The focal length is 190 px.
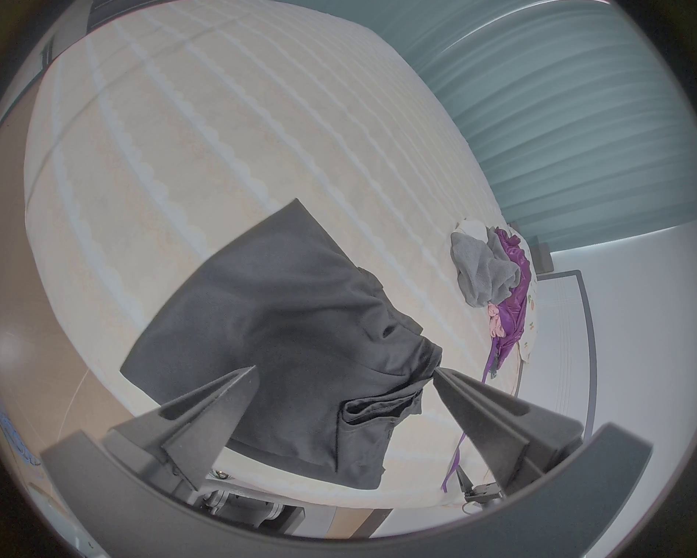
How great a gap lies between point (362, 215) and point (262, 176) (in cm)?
12.9

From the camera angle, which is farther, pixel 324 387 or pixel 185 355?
pixel 324 387

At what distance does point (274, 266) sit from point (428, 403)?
320mm

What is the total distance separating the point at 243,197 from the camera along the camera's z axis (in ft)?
0.523

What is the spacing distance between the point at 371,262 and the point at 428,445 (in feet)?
1.153

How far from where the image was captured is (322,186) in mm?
214

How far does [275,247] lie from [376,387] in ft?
0.596

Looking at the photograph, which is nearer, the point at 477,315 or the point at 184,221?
the point at 184,221

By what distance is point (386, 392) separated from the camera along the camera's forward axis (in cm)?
20.4

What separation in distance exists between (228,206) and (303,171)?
97 millimetres

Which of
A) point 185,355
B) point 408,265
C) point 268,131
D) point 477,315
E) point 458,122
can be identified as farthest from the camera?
point 458,122

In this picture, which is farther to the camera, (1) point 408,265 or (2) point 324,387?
(1) point 408,265

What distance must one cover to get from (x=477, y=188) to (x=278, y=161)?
2.767 feet

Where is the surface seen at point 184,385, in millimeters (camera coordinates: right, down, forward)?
(-122, 80, 102)

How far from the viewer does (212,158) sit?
14.3cm

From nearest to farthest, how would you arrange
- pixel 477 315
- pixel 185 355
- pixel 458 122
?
pixel 185 355
pixel 477 315
pixel 458 122

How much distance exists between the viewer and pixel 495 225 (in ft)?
2.434

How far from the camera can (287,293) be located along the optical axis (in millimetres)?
160

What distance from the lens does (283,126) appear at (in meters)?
0.192

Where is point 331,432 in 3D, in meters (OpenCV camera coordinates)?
(-0.017, 0.154, 0.159)

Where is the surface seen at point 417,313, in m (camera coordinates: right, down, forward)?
(0.105, 0.052, 0.279)

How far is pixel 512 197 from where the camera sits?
1096mm

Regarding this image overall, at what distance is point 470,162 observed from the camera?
2.397 ft
